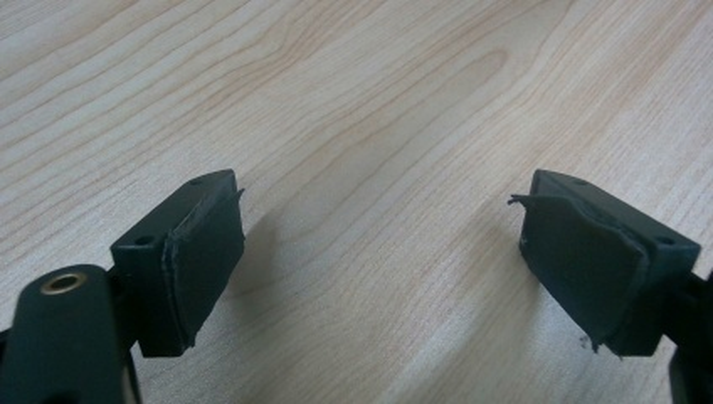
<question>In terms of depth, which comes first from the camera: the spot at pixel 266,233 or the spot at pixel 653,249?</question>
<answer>the spot at pixel 653,249</answer>
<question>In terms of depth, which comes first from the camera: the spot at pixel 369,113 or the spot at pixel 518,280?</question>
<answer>the spot at pixel 518,280</answer>
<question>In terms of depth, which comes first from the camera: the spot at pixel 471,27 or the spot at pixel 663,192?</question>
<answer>the spot at pixel 663,192</answer>
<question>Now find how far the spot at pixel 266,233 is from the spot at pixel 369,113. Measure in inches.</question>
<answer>roughly 2.1 inches</answer>
